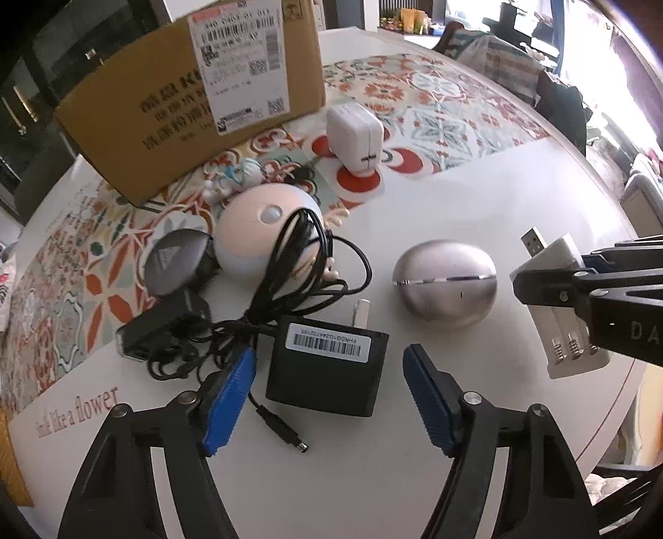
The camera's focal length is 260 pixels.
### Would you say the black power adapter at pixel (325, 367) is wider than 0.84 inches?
yep

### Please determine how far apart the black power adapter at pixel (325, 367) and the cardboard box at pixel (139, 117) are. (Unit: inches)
9.2 inches

